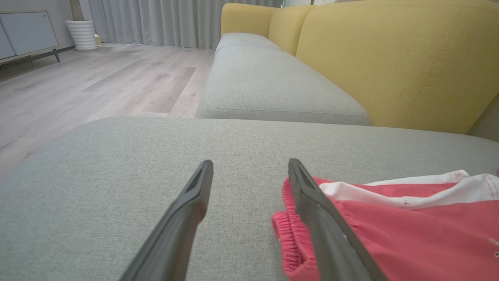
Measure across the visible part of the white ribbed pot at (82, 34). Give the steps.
Real span ≈ 27.5 cm
Endpoints: (72, 36), (94, 32)
Apparent span = √((94 − 72)² + (36 − 32)²) = 22 px
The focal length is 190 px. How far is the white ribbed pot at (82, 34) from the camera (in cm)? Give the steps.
Distance from the camera = focal length × real span ÷ apparent span = 190 × 27.5 ÷ 22 = 237.5 cm
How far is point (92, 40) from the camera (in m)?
2.538
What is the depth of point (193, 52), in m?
2.951
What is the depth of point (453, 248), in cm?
15.7
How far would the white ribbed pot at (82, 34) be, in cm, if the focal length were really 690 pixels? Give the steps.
Distance from the camera = focal length × real span ÷ apparent span = 690 × 27.5 ÷ 22 = 862.5 cm
